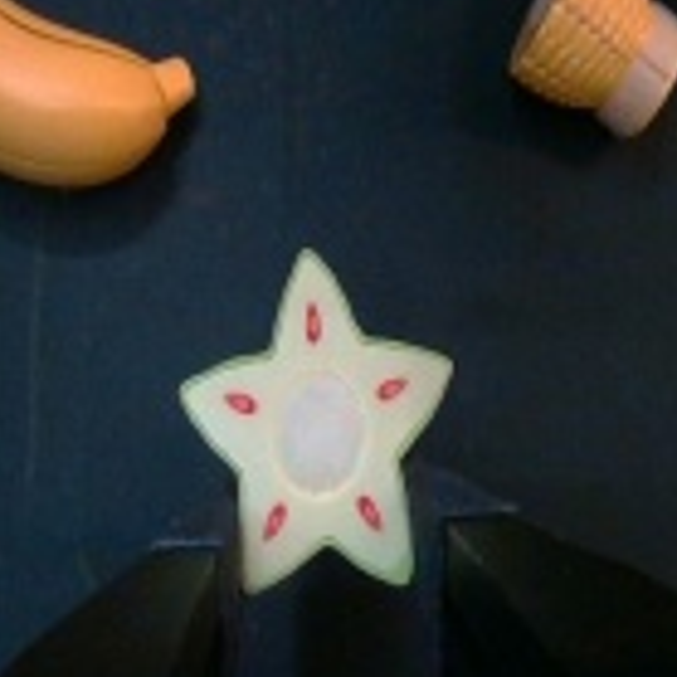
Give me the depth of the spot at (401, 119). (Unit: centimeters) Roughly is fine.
24 cm.
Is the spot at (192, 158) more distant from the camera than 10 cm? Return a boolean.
True
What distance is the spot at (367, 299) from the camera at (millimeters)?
229 mm.
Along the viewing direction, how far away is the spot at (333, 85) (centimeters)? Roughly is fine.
24 cm.
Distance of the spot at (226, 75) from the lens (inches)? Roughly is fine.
9 in.
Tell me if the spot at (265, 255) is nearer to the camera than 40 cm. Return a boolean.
True
